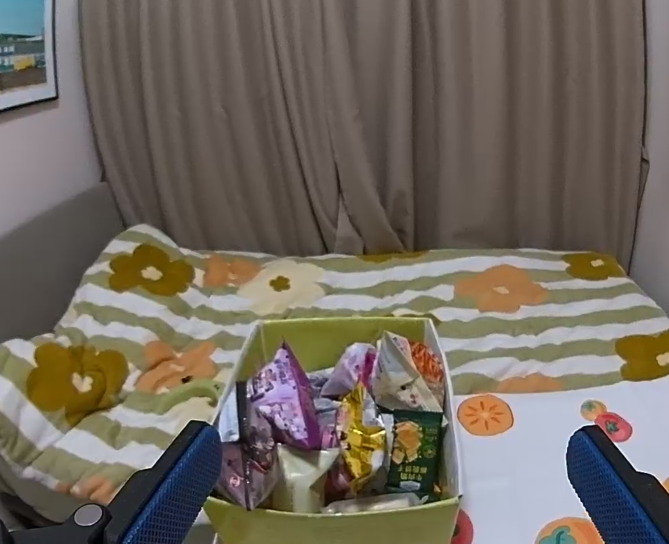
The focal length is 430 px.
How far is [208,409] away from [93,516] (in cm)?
88.7

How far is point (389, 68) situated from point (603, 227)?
101.9cm

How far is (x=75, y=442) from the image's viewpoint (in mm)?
770

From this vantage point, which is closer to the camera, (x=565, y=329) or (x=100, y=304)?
(x=565, y=329)

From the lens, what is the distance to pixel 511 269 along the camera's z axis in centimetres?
132.3

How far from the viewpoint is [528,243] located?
1.588 metres

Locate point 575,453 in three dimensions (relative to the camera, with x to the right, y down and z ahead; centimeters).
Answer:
(6.6, 5.0, 9.7)

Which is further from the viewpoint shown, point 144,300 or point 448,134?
point 448,134

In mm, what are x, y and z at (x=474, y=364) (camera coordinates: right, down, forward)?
(318, 210, 921)

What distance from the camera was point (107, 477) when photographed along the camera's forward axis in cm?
70.3

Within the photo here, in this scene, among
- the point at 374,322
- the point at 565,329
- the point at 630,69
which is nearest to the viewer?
the point at 374,322

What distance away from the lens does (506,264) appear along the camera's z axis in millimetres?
1344

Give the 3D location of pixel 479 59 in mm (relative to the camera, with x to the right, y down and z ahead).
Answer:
(471, -749, 1287)

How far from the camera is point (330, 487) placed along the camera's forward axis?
418mm

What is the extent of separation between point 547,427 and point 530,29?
4.464 feet

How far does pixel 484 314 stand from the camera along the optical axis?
1130mm

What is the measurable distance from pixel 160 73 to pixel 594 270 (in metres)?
1.750

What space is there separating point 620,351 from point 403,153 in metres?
0.975

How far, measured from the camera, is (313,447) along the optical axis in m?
0.413

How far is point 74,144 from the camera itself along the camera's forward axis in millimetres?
1427

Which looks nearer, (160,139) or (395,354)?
(395,354)

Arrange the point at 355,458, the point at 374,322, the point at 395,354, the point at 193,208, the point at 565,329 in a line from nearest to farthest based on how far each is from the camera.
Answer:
1. the point at 355,458
2. the point at 395,354
3. the point at 374,322
4. the point at 565,329
5. the point at 193,208

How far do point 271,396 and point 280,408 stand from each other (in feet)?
0.057
